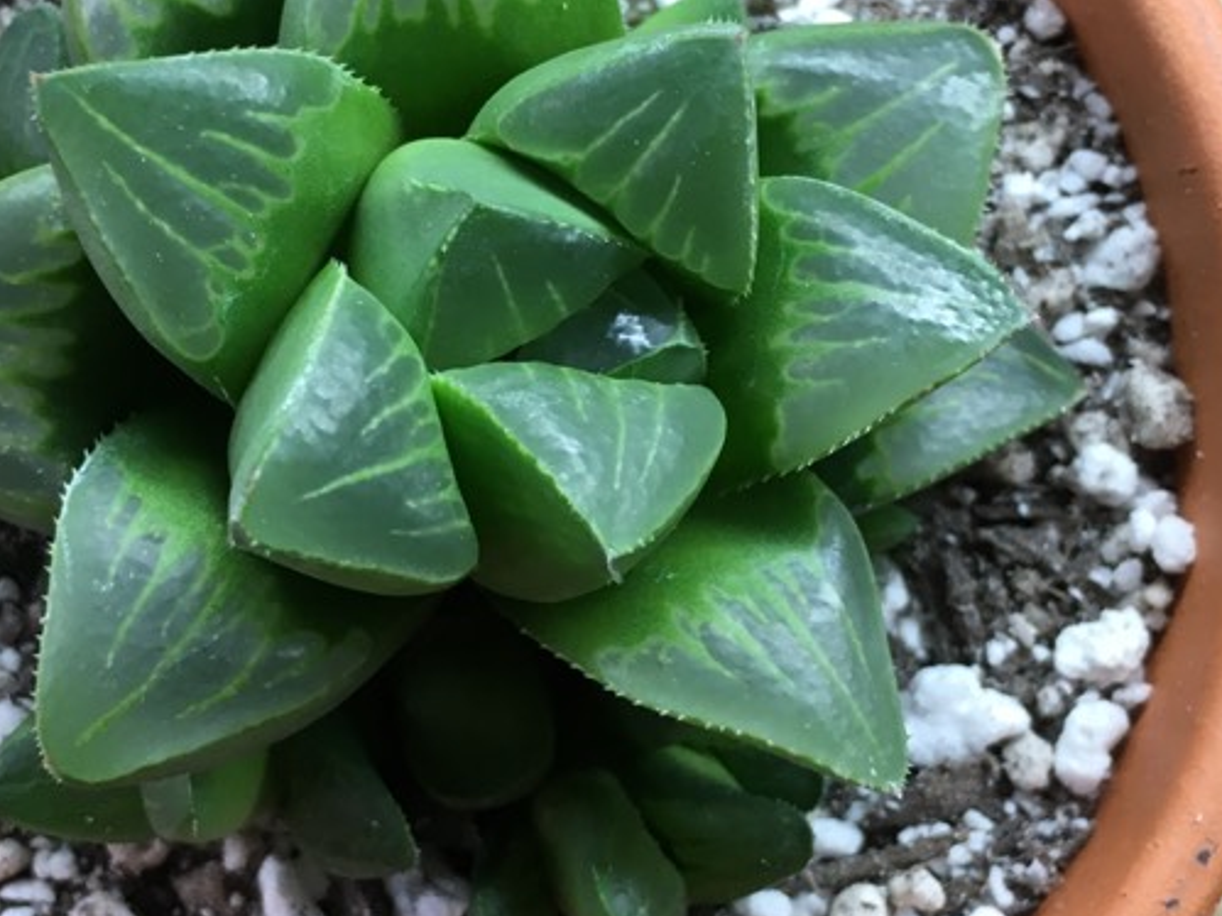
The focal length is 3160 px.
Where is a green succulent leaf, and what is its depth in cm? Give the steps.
Pixel: (750, 633)
Opposite edges: (510, 603), (892, 677)
Size in pixels = sqrt((892 - 510)**2 + (677 - 603)**2) = 389 px
True size ~ 2.0 cm
Depth = focal length * true size / size in pixels = 3160 * 2.0 / 389 = 16.2 cm
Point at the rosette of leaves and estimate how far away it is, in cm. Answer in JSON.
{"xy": [427, 366], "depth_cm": 16.1}
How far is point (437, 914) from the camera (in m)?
0.20
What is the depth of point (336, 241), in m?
0.17
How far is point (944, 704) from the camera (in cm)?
20.1
